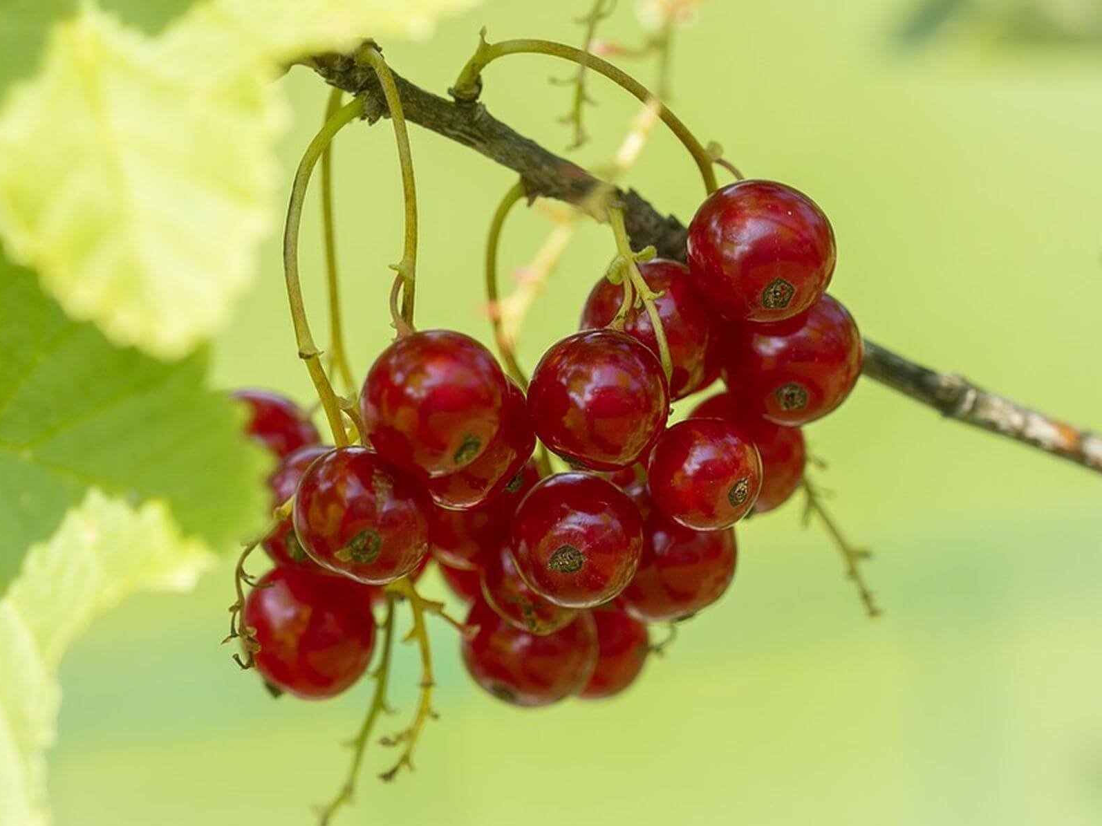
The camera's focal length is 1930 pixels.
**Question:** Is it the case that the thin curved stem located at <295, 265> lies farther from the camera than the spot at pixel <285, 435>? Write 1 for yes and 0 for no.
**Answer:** 0

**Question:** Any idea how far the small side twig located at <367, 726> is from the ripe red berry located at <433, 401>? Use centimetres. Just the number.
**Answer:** 3.2

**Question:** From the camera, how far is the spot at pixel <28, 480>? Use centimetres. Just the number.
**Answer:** 10.9

